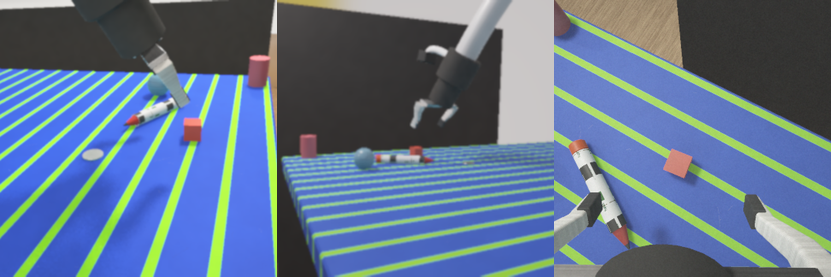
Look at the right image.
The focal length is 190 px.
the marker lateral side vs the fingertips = left
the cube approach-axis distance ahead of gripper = 5.9 centimeters
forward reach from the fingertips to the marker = 5.7 centimeters
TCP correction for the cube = 0.2 centimeters to the right and 0.0 centimeters up
